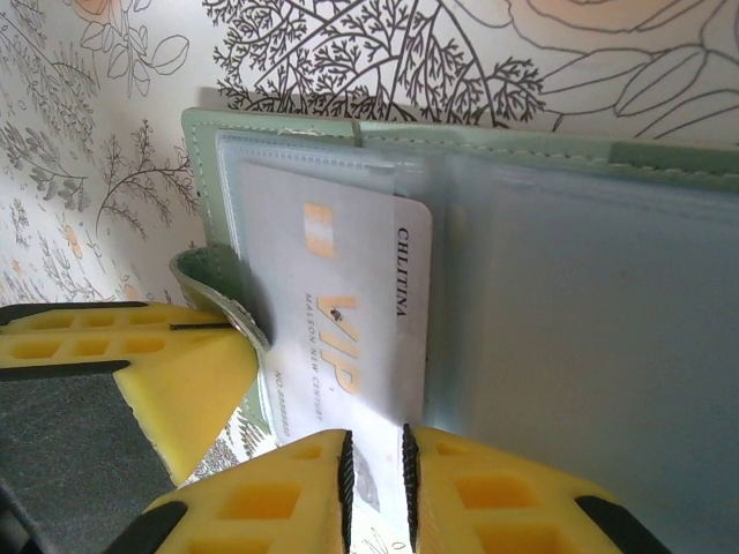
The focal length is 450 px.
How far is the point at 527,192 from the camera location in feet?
0.219

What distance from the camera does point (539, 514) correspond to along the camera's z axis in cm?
5.9

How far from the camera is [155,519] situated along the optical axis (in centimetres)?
6.0

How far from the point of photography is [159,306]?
14.1cm

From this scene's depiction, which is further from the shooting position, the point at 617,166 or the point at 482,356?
the point at 482,356

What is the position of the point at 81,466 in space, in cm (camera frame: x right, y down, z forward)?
(-6.7, 4.4, 10.3)

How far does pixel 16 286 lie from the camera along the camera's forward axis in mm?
348

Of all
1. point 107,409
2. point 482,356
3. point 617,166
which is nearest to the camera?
point 617,166

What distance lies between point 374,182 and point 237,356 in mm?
72

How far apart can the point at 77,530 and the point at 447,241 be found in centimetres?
11.1

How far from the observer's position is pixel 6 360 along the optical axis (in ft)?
0.333

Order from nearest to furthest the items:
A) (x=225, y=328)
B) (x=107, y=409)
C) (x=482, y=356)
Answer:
(x=482, y=356)
(x=107, y=409)
(x=225, y=328)

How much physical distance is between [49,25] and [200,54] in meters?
0.092

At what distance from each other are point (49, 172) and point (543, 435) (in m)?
0.240

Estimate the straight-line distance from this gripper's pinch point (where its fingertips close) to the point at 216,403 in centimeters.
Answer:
5.2

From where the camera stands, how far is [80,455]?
4.03 inches

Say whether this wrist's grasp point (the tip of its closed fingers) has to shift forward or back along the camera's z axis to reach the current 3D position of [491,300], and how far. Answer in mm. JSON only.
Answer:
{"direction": "back", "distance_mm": 17}

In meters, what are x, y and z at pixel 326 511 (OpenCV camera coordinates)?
(-0.007, 0.033, 0.063)

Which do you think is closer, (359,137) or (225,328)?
(359,137)

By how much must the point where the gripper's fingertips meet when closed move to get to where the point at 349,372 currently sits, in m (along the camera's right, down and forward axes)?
(-0.007, -0.013, 0.011)

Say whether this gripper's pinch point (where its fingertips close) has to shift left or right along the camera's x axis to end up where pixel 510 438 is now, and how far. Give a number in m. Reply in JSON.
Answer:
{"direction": "right", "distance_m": 0.025}

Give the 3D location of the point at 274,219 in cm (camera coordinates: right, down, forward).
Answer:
(-2.3, -1.3, 10.3)

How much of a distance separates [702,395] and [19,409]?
0.412 ft

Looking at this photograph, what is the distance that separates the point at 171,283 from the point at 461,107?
0.443 feet

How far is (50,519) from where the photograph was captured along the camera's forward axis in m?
0.103

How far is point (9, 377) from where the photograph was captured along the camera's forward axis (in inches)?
3.70

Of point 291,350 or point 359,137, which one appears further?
point 291,350
